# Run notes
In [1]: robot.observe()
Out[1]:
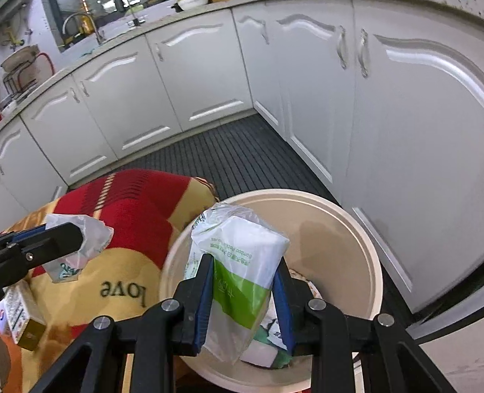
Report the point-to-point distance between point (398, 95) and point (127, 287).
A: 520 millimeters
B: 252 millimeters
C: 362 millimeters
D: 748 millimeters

A

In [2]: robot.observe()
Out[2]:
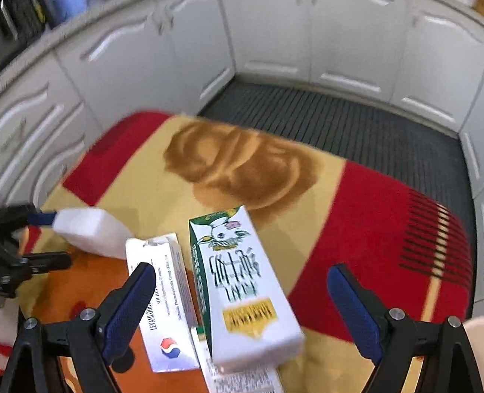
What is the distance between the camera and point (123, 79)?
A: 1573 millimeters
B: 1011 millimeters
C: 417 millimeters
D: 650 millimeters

D

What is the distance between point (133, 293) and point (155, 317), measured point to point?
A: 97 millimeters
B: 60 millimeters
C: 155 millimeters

A

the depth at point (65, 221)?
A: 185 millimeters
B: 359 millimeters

A

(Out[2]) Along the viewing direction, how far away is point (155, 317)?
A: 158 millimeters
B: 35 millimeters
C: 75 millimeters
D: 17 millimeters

A

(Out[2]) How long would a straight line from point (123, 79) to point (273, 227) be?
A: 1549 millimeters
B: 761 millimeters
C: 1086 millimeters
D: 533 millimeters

B

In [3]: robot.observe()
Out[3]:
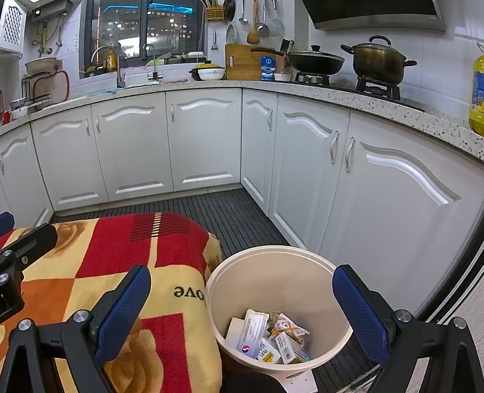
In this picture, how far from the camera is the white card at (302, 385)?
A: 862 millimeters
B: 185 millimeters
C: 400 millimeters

C

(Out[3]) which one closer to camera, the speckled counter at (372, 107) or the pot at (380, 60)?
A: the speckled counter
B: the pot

A

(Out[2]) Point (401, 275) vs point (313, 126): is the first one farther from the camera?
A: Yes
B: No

B

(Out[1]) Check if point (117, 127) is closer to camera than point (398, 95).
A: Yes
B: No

B

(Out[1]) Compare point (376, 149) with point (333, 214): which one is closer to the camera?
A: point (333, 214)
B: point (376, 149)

A

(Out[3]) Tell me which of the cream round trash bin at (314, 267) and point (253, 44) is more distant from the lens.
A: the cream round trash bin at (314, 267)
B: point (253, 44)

B

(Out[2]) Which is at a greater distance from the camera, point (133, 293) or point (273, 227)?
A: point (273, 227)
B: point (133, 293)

A

